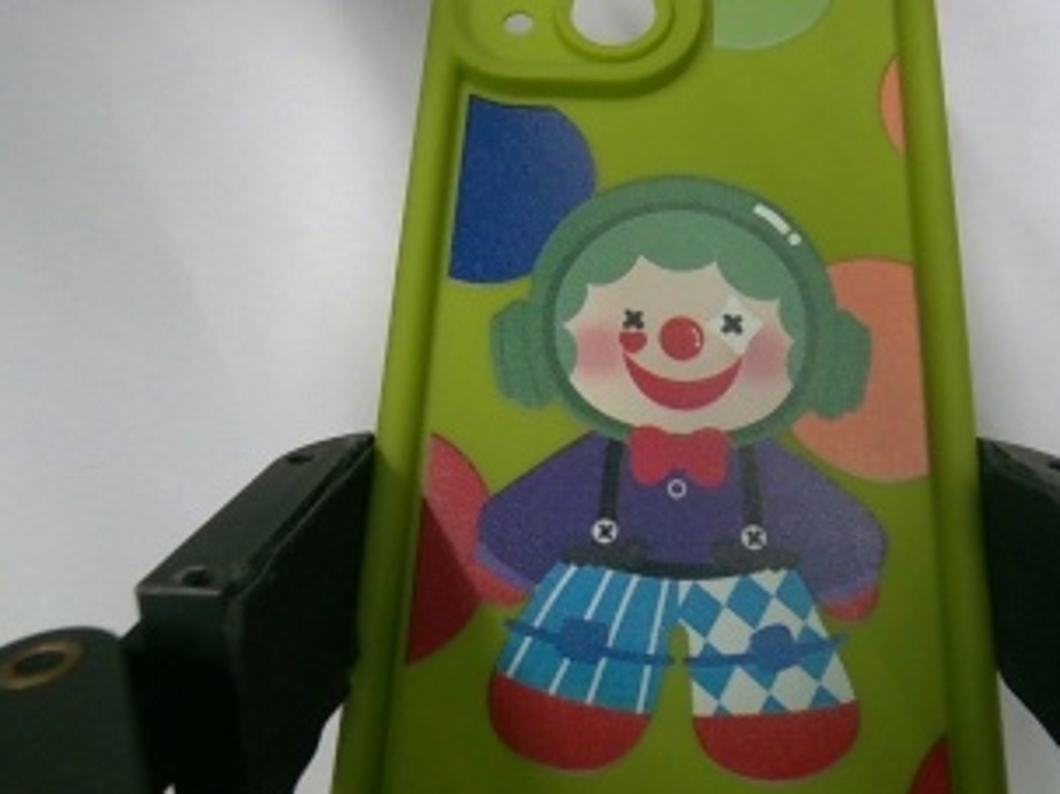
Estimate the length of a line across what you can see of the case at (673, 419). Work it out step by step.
True size: about 6.3 cm
Opposite edges: (379, 419), (970, 419)
Apparent size = 970 - 379 = 591 px
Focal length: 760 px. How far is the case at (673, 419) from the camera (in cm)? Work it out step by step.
Distance = focal length * true size / apparent size = 760 * 6.3 / 591 = 8.1 cm
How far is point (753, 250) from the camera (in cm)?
8.7
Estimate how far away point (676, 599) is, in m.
0.075
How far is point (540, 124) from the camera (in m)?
0.095
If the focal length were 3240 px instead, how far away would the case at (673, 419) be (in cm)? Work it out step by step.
Distance = focal length * true size / apparent size = 3240 * 6.3 / 591 = 34.5 cm
